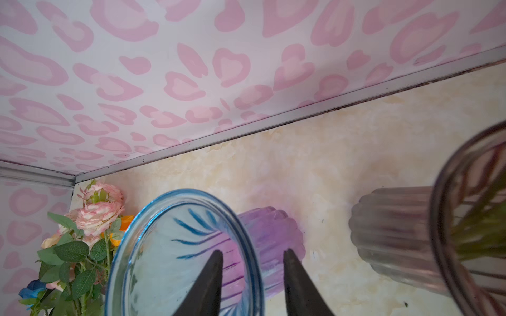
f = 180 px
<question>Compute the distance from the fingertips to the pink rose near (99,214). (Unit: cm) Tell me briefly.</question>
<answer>It measures 36.1 cm.</answer>
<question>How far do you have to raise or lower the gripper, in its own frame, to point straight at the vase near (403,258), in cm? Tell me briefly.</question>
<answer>Go 4.5 cm down.</answer>
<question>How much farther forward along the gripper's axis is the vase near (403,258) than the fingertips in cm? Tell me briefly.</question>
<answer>3.1 cm from the fingertips.</answer>
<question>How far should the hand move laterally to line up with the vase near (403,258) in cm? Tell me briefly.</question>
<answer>My estimate is 12.5 cm to the right.</answer>
